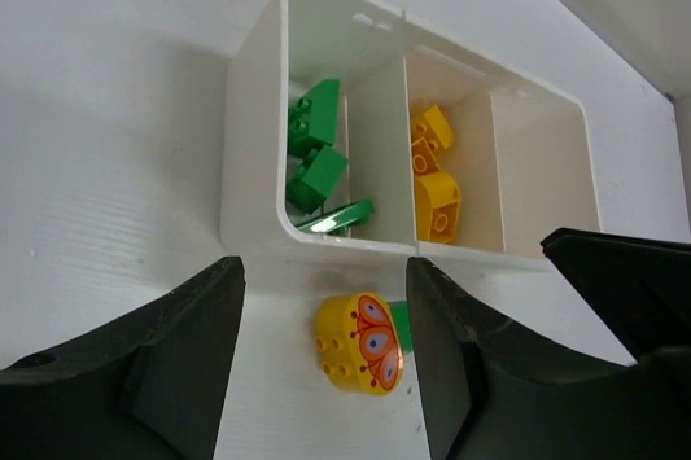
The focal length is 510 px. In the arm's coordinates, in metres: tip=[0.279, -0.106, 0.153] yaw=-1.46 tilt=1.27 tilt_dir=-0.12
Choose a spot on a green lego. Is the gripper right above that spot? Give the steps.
Green lego: at (315, 179)
Where the gripper would land: (168, 315)
Offset right in the picture ≈ 0.067 m
Offset up in the picture ≈ 0.080 m
Picture right, in the arm's axes = (cos(yaw), sin(yaw)) = (cos(-1.46), sin(-1.46)) = (0.111, -0.994)
Picture up, in the arm's axes = (-sin(yaw), cos(yaw)) = (0.994, 0.111)
Move = offset right * picture right + offset up * picture up = 0.067 * (0.111, -0.994) + 0.080 * (0.994, 0.111) = (0.087, -0.058) m
Target = tip + move = (0.279, -0.106) + (0.087, -0.058) = (0.366, -0.164) m
Distance to move = sqrt(0.087^2 + (-0.058)^2) = 0.105 m
Lined up (within 0.02 m)? 0.105 >= 0.02, so no
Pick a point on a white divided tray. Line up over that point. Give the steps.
White divided tray: at (520, 161)
Where the gripper would land: (168, 315)
Offset right in the picture ≈ 0.275 m
Offset up in the picture ≈ 0.145 m
Picture right, in the arm's axes = (cos(yaw), sin(yaw)) = (cos(-1.46), sin(-1.46)) = (0.111, -0.994)
Picture up, in the arm's axes = (-sin(yaw), cos(yaw)) = (0.994, 0.111)
Move = offset right * picture right + offset up * picture up = 0.275 * (0.111, -0.994) + 0.145 * (0.994, 0.111) = (0.175, -0.257) m
Target = tip + move = (0.279, -0.106) + (0.175, -0.257) = (0.454, -0.363) m
Distance to move = sqrt(0.175^2 + (-0.257)^2) = 0.311 m
Already lined up (within 0.02 m)? 0.311 >= 0.02, so no
